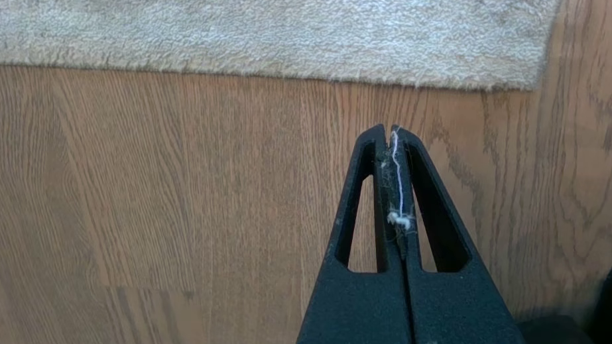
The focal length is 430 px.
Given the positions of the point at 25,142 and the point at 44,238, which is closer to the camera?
the point at 25,142

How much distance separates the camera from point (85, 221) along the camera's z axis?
1.795 feet

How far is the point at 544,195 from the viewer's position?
1.489 ft

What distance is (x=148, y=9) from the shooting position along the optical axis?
1.355 ft

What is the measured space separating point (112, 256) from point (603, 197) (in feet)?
1.92

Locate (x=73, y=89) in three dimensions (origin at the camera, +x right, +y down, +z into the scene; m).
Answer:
(-0.240, -0.086, 0.472)

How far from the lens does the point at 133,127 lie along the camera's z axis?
0.48 meters

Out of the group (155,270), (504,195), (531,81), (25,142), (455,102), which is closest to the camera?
(531,81)

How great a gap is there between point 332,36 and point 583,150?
28.9 centimetres

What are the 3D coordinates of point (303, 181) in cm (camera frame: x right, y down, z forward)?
(-0.2, 1.1, 48.2)

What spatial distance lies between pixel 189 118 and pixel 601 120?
1.402 feet

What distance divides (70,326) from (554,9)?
706mm

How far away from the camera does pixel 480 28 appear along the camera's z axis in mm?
370

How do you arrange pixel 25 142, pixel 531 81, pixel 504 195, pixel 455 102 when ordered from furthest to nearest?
pixel 25 142 > pixel 504 195 > pixel 455 102 > pixel 531 81

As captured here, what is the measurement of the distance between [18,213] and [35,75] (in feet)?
0.62

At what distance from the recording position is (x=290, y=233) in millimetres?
512

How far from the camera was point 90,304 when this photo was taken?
23.87 inches

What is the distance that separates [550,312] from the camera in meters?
0.52

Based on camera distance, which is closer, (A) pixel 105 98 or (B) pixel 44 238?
(A) pixel 105 98

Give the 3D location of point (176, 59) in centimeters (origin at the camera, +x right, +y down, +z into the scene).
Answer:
(-12.4, -11.0, 43.0)

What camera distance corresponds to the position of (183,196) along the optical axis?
20.03 inches

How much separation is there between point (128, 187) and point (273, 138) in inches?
7.19

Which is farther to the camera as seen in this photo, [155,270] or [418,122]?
[155,270]
